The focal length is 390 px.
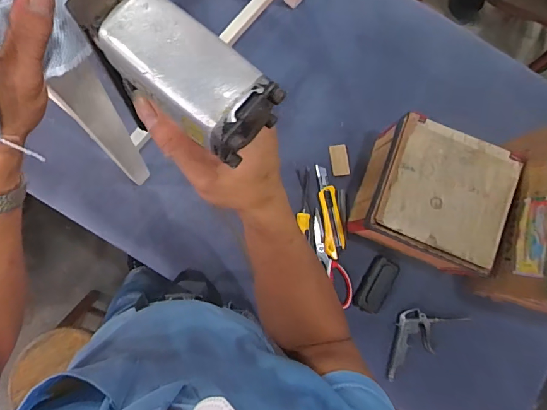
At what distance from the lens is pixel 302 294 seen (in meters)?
0.37

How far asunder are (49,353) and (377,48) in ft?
3.54

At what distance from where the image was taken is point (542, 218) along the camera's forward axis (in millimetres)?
632

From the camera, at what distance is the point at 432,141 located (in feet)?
2.27

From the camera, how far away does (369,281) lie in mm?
757

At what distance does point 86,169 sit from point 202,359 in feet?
1.61

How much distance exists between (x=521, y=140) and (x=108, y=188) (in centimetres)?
75.5

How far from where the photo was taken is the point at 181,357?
37.2cm

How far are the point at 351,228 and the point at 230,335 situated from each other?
1.239ft

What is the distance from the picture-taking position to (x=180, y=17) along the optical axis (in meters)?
0.18

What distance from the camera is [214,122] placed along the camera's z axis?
0.591 ft

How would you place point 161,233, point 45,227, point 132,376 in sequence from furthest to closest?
point 45,227 → point 161,233 → point 132,376

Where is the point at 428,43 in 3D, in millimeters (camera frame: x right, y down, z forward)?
(317, -334, 836)

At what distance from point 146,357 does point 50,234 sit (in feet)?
4.03

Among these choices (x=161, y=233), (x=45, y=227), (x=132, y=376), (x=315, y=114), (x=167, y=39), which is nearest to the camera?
(x=167, y=39)

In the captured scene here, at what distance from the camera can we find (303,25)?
2.669 feet

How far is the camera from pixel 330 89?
0.82 meters

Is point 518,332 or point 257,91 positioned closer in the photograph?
point 257,91

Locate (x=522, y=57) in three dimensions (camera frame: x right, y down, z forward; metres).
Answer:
(1.081, -0.645, 1.808)

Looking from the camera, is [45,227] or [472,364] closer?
[472,364]

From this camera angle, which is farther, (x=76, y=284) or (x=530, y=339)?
(x=76, y=284)

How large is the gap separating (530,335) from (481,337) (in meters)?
0.07

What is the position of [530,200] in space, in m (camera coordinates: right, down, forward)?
(0.408, -0.007, 0.660)
